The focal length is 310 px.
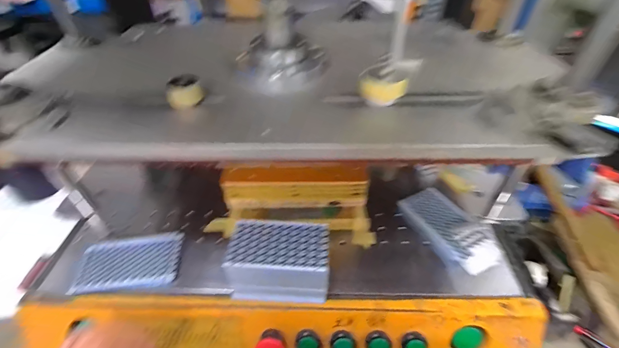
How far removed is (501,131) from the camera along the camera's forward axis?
0.33 metres

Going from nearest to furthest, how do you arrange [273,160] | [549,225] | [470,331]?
[273,160]
[470,331]
[549,225]

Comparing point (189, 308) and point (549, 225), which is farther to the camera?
point (549, 225)

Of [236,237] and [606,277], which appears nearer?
[236,237]

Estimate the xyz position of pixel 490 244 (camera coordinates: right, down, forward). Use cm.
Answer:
(24.8, 9.7, 42.1)

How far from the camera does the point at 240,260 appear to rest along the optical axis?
0.35 metres

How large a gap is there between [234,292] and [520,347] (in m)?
0.36

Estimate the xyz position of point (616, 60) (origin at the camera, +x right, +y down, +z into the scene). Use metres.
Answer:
(0.563, -0.208, 0.561)

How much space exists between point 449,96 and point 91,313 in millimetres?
524

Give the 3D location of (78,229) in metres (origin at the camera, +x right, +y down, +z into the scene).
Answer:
(-0.357, 0.086, 0.473)

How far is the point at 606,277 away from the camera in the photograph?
17.68 inches

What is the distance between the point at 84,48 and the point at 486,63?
64.0 cm

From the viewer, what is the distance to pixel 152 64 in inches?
21.84

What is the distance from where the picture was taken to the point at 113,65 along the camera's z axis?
0.51 meters

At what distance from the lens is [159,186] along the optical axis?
73.7 cm

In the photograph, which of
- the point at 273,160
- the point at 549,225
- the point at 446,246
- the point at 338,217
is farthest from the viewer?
the point at 549,225

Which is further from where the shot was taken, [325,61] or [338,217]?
[338,217]

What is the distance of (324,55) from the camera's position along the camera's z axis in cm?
42.9

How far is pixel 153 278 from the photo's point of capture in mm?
400

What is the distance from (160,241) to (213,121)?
7.84 inches

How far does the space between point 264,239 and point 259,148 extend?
113 mm

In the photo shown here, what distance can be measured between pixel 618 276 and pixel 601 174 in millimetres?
277

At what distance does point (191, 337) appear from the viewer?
387 millimetres
